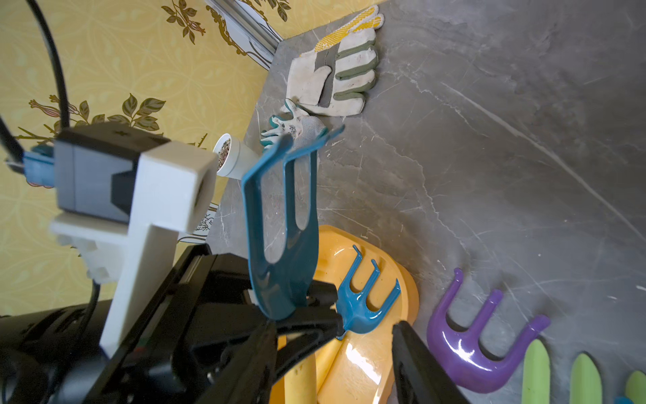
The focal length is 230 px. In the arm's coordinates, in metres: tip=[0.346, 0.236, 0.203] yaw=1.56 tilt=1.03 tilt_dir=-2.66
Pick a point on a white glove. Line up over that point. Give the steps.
White glove: pixel (306, 128)
Where the gripper would land: (448, 317)
Error right in the picture ≈ -0.187 m
Error up in the picture ≈ 0.299 m
Picture right, in the arm's axes = (cos(yaw), sin(yaw)) = (cos(1.56), sin(1.56)) = (0.011, 1.000)
Picture up, in the arm's axes = (-sin(yaw), cos(yaw)) = (-1.000, 0.011)
Move = error right * picture right + error up * picture up = -0.187 * (0.011, 1.000) + 0.299 * (-1.000, 0.011) = (-0.301, -0.184) m
New position = tip + move = (0.346, 0.236) + (-0.301, -0.184) = (0.045, 0.052) m
Length of the move = sqrt((-0.301)^2 + (-0.184)^2) = 0.353 m
Lined up before moving (within 0.02 m)? 0.353 >= 0.02, so no
